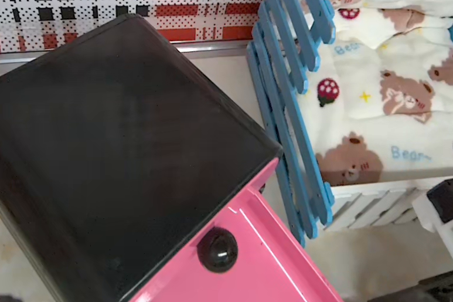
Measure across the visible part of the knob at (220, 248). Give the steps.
Real size ≈ 2.9 cm
Edge pixels: (203, 266), (233, 236)
Size in pixels = √((233 - 203)² + (266 - 236)²) = 42 px
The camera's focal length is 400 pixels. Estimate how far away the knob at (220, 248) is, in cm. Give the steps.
Depth = focal length · real size / size in pixels = 400 · 2.9 / 42 = 27.6 cm
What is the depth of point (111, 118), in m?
0.307
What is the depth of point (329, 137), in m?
0.467
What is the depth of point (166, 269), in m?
0.264
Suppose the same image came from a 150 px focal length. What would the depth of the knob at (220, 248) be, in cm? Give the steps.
Depth = focal length · real size / size in pixels = 150 · 2.9 / 42 = 10.4 cm
